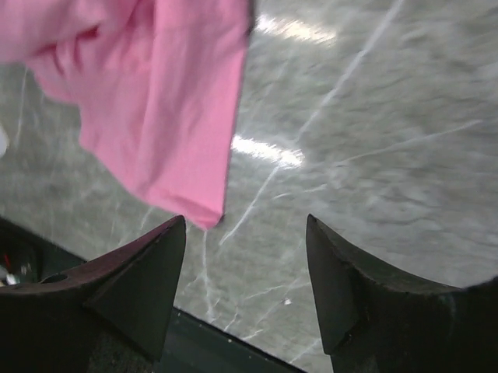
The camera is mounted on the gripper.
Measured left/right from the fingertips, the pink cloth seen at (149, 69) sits 0.08 meters left.
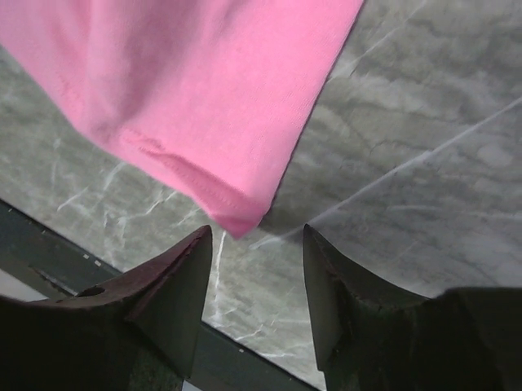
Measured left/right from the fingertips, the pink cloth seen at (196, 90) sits 0.02 meters left.
